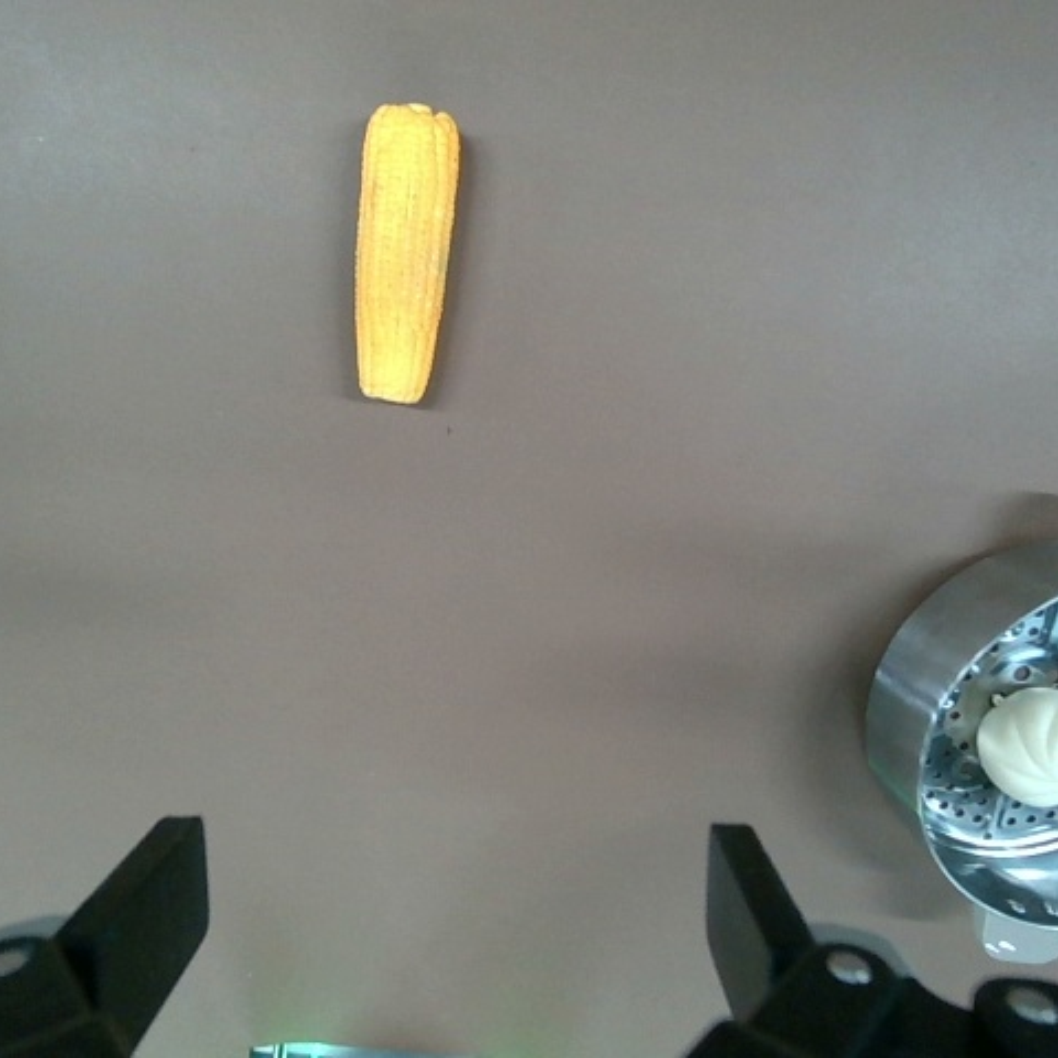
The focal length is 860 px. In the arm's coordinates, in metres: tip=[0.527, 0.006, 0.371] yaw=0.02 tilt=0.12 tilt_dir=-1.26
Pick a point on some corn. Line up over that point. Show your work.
Corn: at (411, 142)
Spot straight below the gripper: (476, 490)
Gap right in the picture ≈ -0.029 m
Gap up in the picture ≈ 0.191 m
Picture right, in the arm's axes = (cos(yaw), sin(yaw)) = (cos(0.02), sin(0.02)) = (1.000, 0.020)
Picture up, in the arm's axes = (-sin(yaw), cos(yaw)) = (-0.020, 1.000)
Move = gap right * picture right + gap up * picture up = -0.029 * (1.000, 0.020) + 0.191 * (-0.020, 1.000) = (-0.033, 0.190) m
Goal = tip + move = (0.527, 0.006) + (-0.033, 0.190) = (0.494, 0.196) m
Distance to move = sqrt((-0.033)^2 + 0.190^2) = 0.193 m
Lined up before the move (within 0.02 m)? 0.193 >= 0.02, so no
